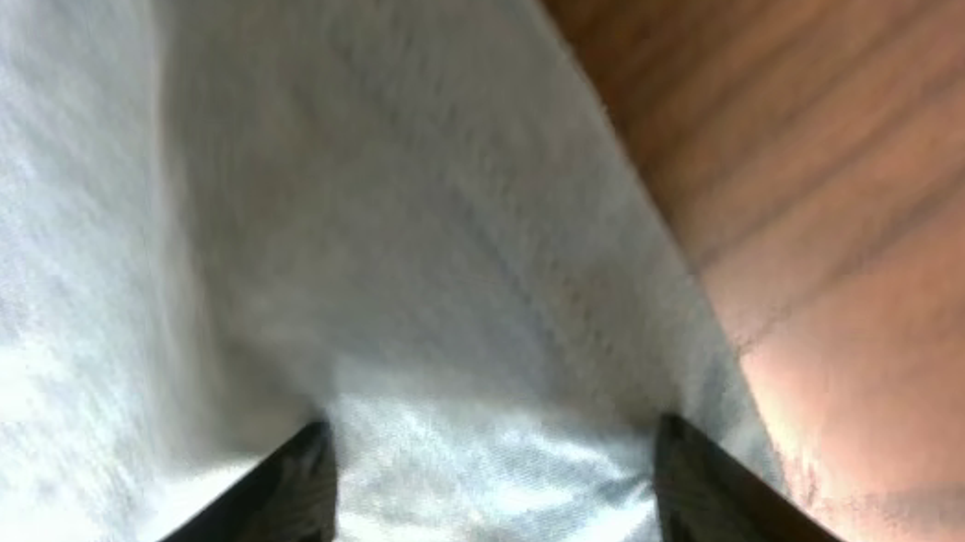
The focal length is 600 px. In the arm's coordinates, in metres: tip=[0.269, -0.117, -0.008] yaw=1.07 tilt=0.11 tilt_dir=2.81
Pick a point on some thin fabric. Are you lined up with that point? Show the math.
Thin fabric: at (282, 216)
Where the gripper would land: (491, 453)
Offset right in the picture ≈ -0.031 m
Offset up in the picture ≈ 0.039 m
Picture right, in the arm's axes = (cos(yaw), sin(yaw)) = (cos(1.07), sin(1.07)) = (0.480, 0.877)
Picture up, in the arm's axes = (-sin(yaw), cos(yaw)) = (-0.877, 0.480)
Move = offset right · picture right + offset up · picture up = -0.031 · (0.480, 0.877) + 0.039 · (-0.877, 0.480) = (-0.049, -0.008) m
New position = tip + move = (0.269, -0.117) + (-0.049, -0.008) = (0.220, -0.125) m
Length of the move = √((-0.049)² + (-0.008)²) = 0.050 m
Lined up (within 0.02 m)? 0.050 ≥ 0.02, so no
